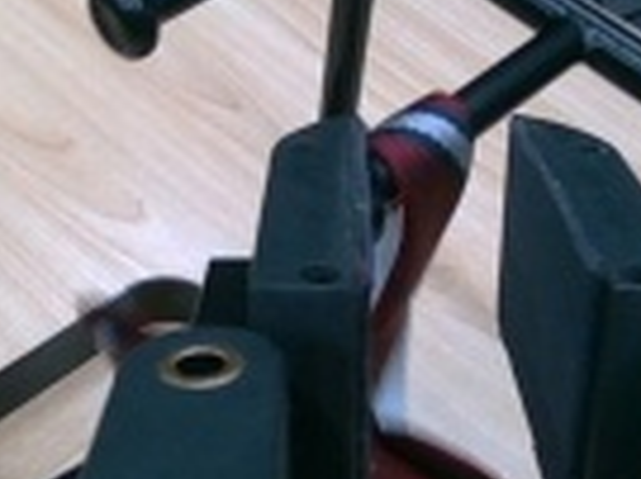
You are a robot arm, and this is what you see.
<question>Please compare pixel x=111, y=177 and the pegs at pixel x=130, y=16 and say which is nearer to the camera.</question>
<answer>The pegs at pixel x=130, y=16 sits closer.</answer>
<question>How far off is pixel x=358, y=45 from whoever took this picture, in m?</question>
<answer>It's roughly 0.188 m from the lens.</answer>
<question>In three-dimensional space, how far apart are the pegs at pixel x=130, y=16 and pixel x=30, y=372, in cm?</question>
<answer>Straight line: 17.2 cm.</answer>
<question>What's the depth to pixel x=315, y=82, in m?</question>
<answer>Its depth is about 0.409 m.</answer>
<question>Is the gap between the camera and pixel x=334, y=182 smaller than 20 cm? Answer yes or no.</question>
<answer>yes</answer>
